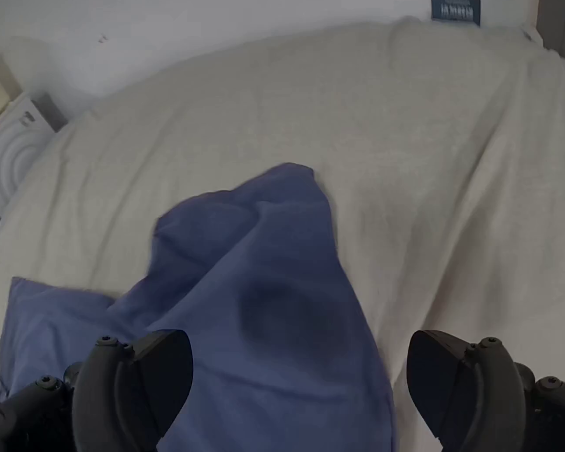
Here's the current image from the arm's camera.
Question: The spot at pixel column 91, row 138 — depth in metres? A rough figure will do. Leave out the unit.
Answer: 0.50

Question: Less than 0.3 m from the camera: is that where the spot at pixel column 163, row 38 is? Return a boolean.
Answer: false

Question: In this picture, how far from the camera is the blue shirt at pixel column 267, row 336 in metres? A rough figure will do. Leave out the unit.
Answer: 0.16

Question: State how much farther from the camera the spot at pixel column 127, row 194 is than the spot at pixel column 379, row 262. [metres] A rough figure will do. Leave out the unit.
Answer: 0.14

